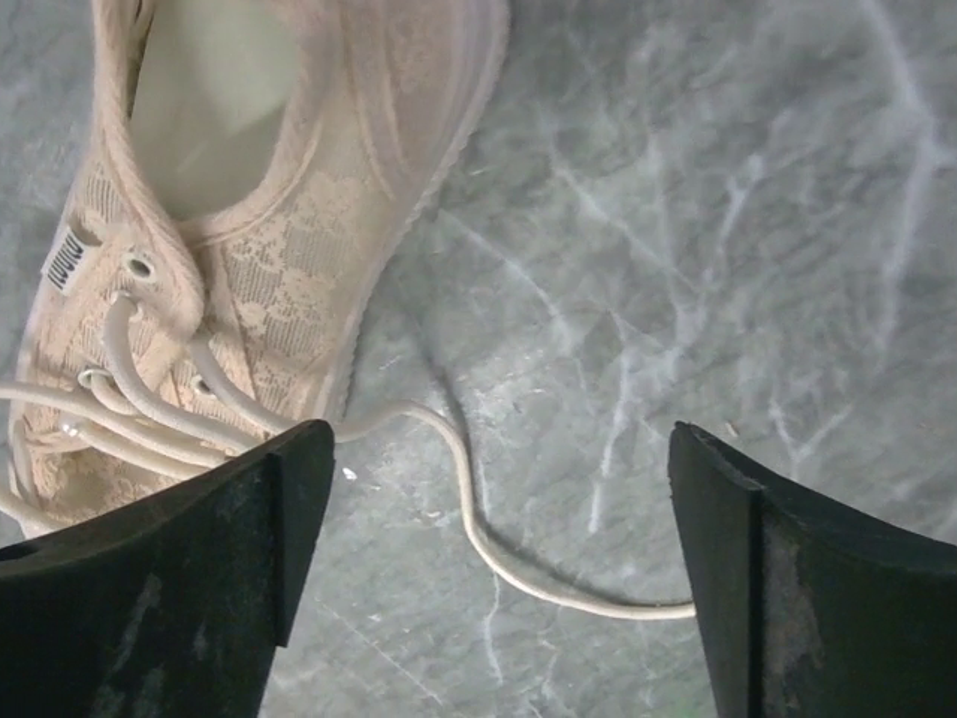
Relative to the shoe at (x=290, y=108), the gripper is on the right.
Which way the shoe moves to reach the small white label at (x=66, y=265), left or right in the image: left.
The small white label is the target; the vertical direction the shoe needs to travel in the image is down.
